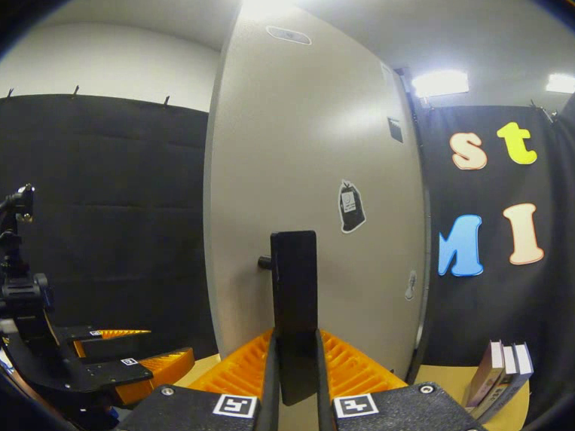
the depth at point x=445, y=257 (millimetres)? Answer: 787 millimetres
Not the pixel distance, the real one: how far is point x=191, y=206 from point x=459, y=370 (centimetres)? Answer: 116.0 centimetres
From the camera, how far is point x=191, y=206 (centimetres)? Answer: 87.7 centimetres
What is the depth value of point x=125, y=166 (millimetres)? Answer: 699 millimetres
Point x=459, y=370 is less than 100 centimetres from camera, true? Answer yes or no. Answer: yes
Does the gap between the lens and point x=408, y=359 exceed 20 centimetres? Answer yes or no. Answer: yes
